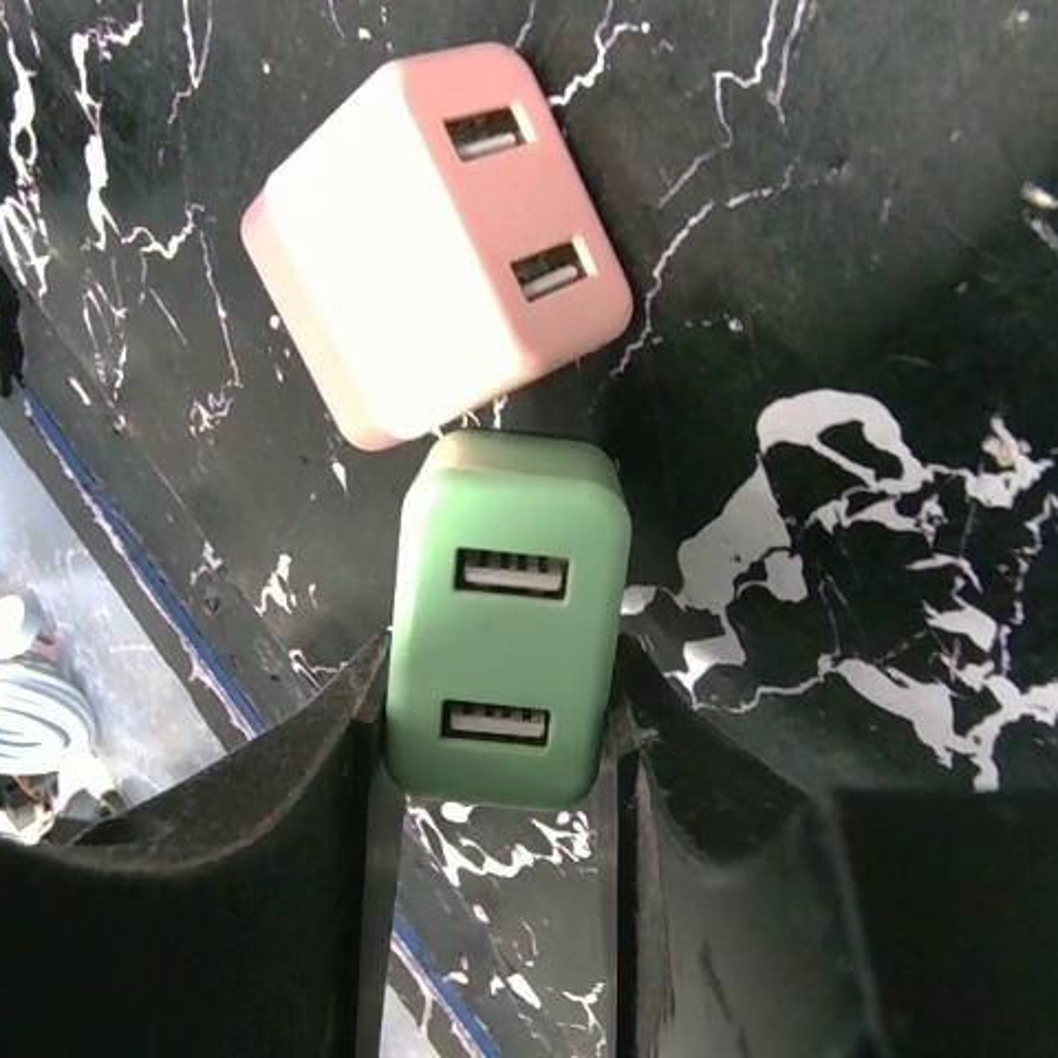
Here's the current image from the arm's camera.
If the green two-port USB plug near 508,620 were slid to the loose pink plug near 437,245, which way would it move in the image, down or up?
up
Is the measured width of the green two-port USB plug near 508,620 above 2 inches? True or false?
False
